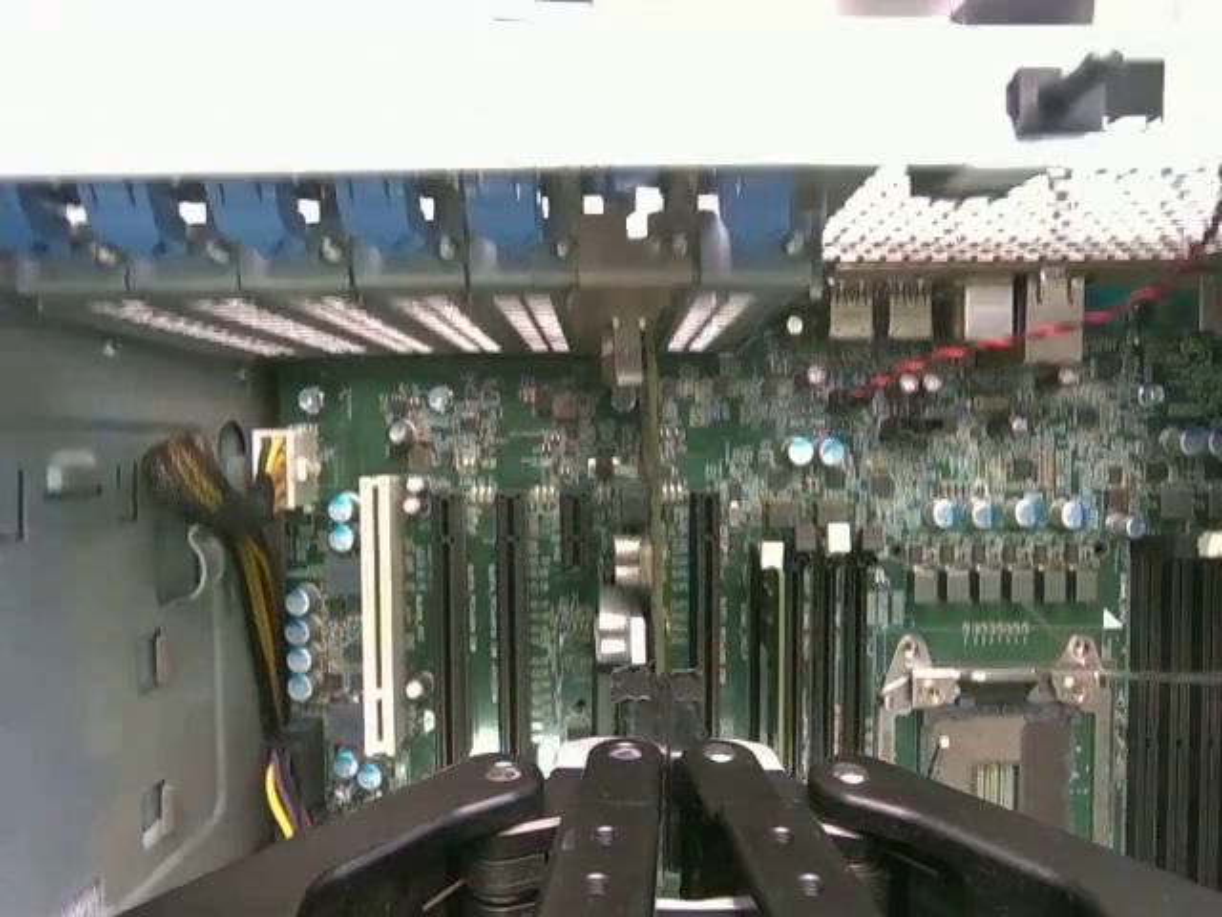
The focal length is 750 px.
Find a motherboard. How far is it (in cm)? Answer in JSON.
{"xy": [888, 545], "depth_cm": 24.2}
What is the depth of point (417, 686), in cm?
23.3
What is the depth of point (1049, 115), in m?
0.091
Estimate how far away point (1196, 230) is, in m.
0.177
